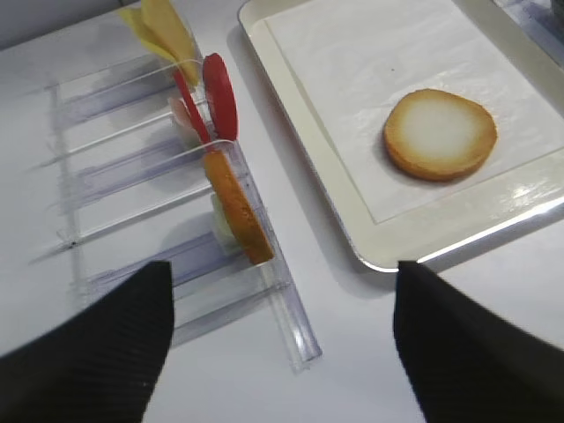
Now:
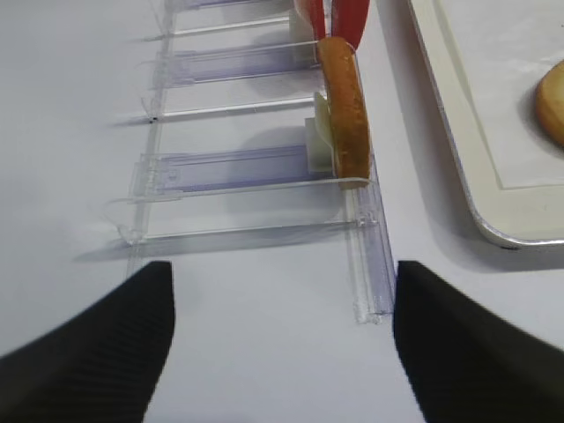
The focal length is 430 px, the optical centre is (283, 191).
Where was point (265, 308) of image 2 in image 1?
[220, 388]
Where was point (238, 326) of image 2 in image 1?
[202, 411]
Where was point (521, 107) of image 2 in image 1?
[375, 150]
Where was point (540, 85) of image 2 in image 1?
[384, 130]
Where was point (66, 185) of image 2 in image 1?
[8, 331]
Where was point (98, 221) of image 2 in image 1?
hidden
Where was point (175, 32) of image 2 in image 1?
[70, 150]
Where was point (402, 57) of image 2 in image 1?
[275, 128]
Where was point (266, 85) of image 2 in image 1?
[167, 181]
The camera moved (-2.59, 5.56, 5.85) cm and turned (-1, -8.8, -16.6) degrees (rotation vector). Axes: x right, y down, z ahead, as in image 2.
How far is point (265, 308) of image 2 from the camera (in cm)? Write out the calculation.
In image 1: (220, 388)
Lens distortion: small
With the camera's turn undone = (220, 388) rotated by (1, 8.8, 16.6) degrees = (235, 359)
Parallax in y = 359 - 308 = 51 px
Pixels from centre = 359 - 191 = 168 px
Depth = (focal length · move down - pixels from centre · move ahead) / parallax = (430 · 5.56 - 168 · 5.85) / 51 = (2390.8 - 982.8) / 51 = 1408 / 51 = 27.6 cm
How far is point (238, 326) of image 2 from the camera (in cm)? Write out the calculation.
In image 1: (202, 411)
Lens distortion: small
With the camera's turn undone = (202, 411) rotated by (1, 8.8, 16.6) degrees = (212, 374)
Parallax in y = 374 - 326 = 48 px
Pixels from centre = 374 - 191 = 183 px
Depth = (focal length · move down - pixels from centre · move ahead) / parallax = (430 · 5.56 - 183 · 5.85) / 48 = (2390.8 - 1070.55) / 48 = 1320.25 / 48 = 27.5 cm
